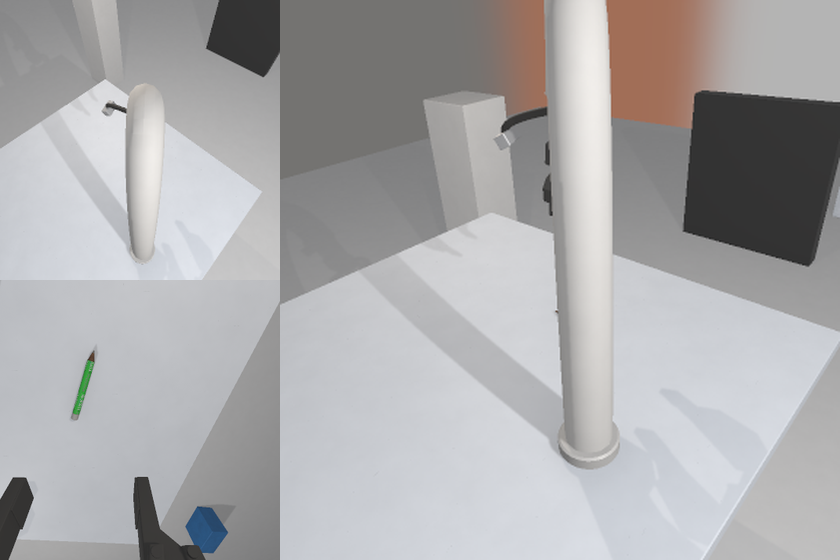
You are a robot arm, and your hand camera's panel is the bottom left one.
Query: From this vantage point, how far off is the marker?
(A) 215 mm
(B) 346 mm
(C) 133 mm
(D) 557 mm
Result: B
Query: Can you confirm the jaws are lined up with the marker to within 40 mm?
(A) No
(B) Yes
Result: A
